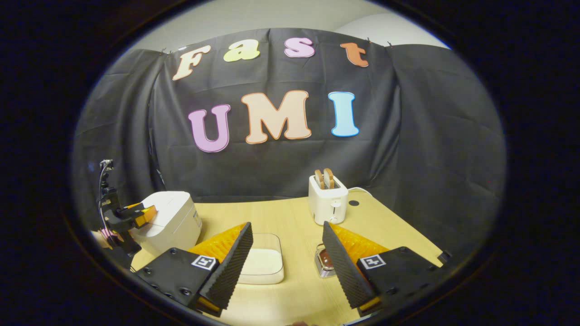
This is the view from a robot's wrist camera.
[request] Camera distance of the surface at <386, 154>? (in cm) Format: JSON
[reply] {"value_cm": 79.5}
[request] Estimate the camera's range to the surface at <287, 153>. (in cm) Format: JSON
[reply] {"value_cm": 79.7}
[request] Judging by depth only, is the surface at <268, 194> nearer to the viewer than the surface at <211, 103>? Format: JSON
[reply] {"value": false}
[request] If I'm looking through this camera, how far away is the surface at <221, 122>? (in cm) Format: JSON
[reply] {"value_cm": 70.3}
